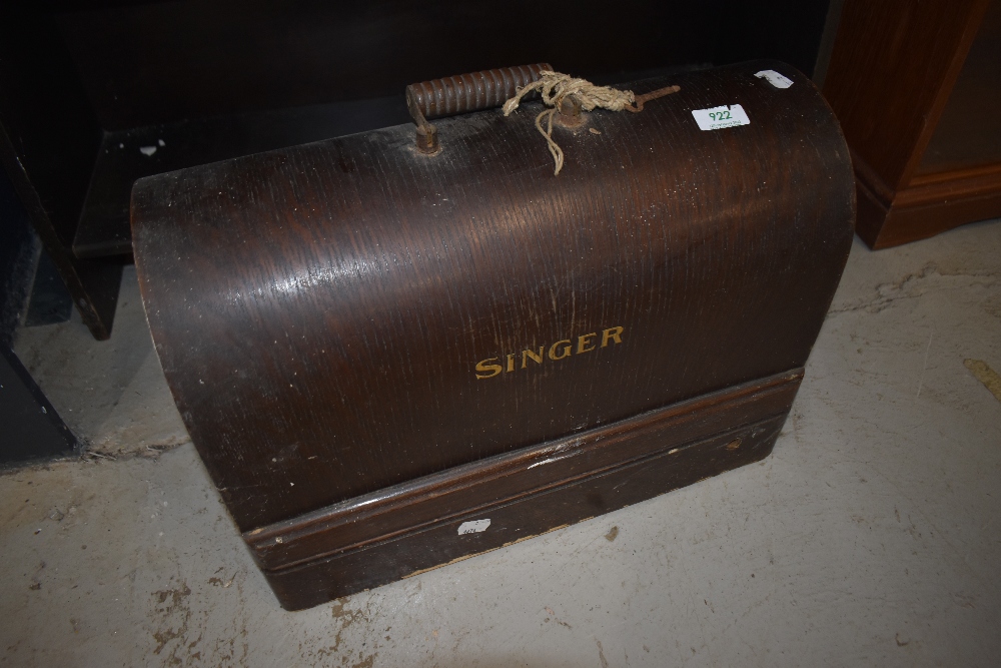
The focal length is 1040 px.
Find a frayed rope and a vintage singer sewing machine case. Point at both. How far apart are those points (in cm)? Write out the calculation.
Frayed rope: at (582, 96), depth ≈ 66.5 cm
Vintage singer sewing machine case: at (492, 317), depth ≈ 65.0 cm
Gap across the image ≈ 15.3 cm
Depth gap = 66.5 − 65.0 = 1.5 cm
Straight-line distance = √(gap across the image² + depth gap²) = √(15.3² + 1.5²) = 15.4 cm
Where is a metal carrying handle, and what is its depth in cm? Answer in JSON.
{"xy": [463, 97], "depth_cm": 66.2}
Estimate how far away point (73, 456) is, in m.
0.909
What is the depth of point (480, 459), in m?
0.745
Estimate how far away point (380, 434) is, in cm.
68.4
